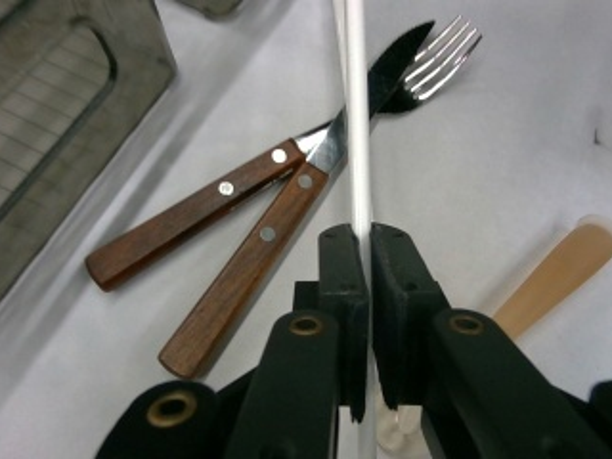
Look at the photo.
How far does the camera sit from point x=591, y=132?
Around 0.201 m
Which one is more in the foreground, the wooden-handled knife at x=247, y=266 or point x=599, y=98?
The wooden-handled knife at x=247, y=266
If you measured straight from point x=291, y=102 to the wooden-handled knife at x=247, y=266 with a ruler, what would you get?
Around 0.087 m
